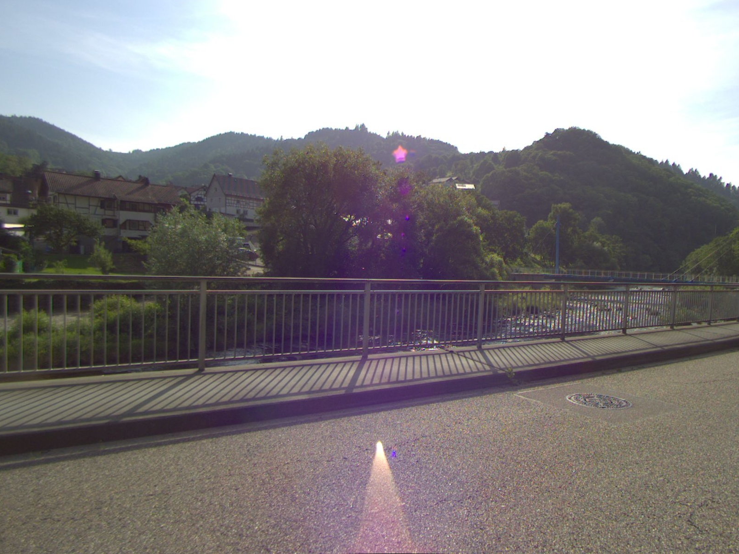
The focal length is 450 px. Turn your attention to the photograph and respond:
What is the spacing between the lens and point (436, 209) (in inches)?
2308

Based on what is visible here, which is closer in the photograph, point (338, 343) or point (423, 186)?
point (338, 343)

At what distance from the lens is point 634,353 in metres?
8.37

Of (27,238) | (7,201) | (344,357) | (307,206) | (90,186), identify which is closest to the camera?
(344,357)

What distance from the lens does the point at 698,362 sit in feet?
26.6

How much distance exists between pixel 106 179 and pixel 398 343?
73.3m

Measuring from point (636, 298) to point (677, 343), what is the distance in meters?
2.05

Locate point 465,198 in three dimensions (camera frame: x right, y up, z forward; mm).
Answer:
(13751, 10653, 63807)

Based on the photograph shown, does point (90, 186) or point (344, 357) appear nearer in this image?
point (344, 357)

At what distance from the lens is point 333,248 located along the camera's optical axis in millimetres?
49367

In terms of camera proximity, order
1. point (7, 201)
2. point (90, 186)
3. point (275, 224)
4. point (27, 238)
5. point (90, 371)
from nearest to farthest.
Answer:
point (90, 371)
point (275, 224)
point (27, 238)
point (90, 186)
point (7, 201)

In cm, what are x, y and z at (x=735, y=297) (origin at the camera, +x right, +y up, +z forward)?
(1229, -66, 1450)

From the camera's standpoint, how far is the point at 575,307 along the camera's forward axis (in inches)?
383

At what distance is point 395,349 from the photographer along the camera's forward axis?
25.0 ft

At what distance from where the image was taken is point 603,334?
983 cm

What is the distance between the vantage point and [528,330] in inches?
358

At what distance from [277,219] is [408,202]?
47.2 feet

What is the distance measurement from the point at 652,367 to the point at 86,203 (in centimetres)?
7211

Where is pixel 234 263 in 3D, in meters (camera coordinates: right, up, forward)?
(-9.46, 0.87, 32.79)

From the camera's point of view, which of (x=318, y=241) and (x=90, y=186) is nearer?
(x=318, y=241)

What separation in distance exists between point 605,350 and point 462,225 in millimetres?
43770

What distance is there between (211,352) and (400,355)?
2.81 m

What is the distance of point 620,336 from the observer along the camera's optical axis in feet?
31.6
